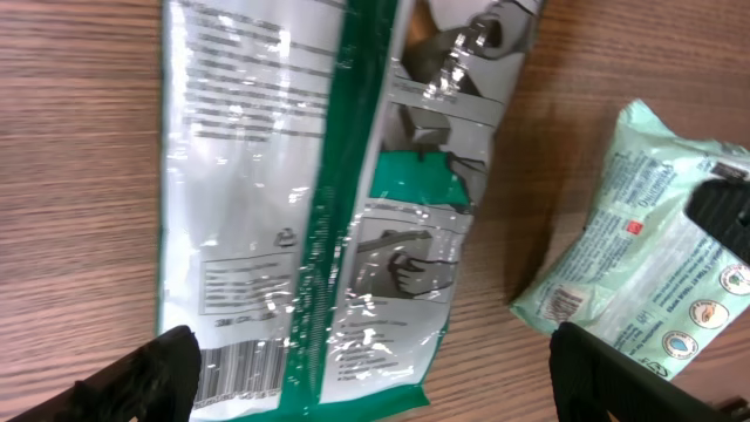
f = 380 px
> How far left or right of the fingertips is the green packet at <647, 281>? Reply in plain English.
Looks like 12.3 cm right.
> Quick check: fingertips to the green packet at <647, 281>, along the approach axis, how far? Reply in plain English.
Something like 6.8 cm.
